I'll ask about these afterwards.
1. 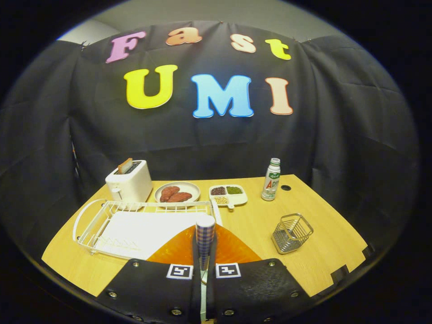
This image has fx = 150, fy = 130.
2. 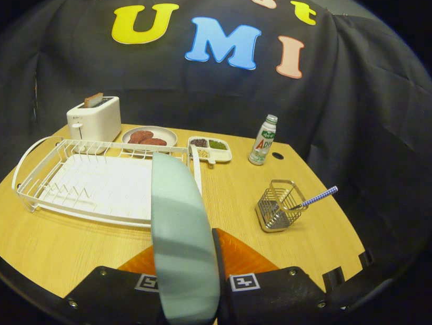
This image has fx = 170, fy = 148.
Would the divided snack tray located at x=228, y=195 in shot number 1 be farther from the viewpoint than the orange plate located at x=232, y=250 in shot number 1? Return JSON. {"answer": true}
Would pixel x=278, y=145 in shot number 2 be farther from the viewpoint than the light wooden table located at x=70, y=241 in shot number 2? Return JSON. {"answer": true}
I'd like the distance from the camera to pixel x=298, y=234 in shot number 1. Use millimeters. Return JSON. {"answer_mm": 332}
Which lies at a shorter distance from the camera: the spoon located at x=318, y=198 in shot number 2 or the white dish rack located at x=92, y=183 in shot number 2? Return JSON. {"answer": "spoon"}
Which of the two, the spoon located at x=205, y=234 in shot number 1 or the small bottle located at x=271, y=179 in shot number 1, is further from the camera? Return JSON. {"answer": "small bottle"}
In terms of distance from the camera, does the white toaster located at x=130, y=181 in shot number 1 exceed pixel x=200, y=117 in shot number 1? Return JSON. {"answer": false}
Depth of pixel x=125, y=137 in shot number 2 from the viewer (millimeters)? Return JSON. {"answer_mm": 543}
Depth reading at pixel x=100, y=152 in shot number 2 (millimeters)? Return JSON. {"answer_mm": 439}
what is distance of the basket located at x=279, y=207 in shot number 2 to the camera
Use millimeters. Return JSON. {"answer_mm": 335}
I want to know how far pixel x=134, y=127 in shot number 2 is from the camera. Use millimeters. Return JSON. {"answer_mm": 659}
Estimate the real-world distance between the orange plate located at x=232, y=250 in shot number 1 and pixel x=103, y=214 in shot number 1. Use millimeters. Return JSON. {"answer_mm": 555}
